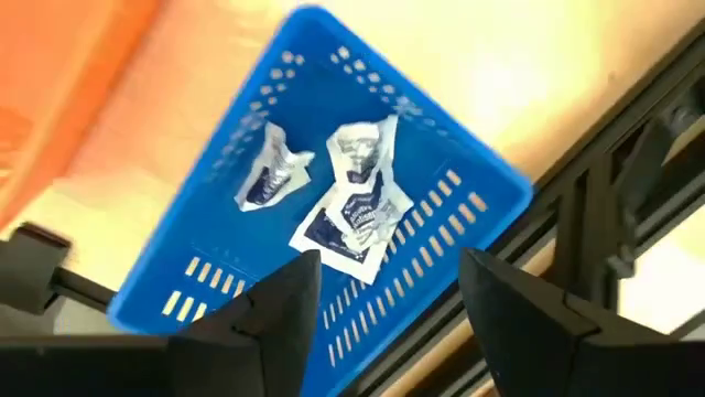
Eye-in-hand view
<question>How far from the camera would you say pixel x=259, y=277 is? (Unit: inches) Roughly is fine. Number only.</question>
<answer>8</answer>
<question>How far from the camera would you say the blue perforated plastic tray near x=442, y=165 is? (Unit: inches) Roughly is fine. Number only.</question>
<answer>8</answer>
<question>How far from the camera would you say pixel x=191, y=46 is? (Unit: inches) Roughly is fine. Number only.</question>
<answer>6</answer>
<question>How far from the camera would you say pixel x=570, y=64 is? (Unit: inches) Roughly is fine. Number only.</question>
<answer>7</answer>
<question>How far from the camera would you say pixel x=218, y=227 is? (Unit: inches) Roughly is fine. Number only.</question>
<answer>8</answer>
<question>How far from the camera would you say pixel x=232, y=214 is? (Unit: inches) Roughly is fine. Number only.</question>
<answer>8</answer>
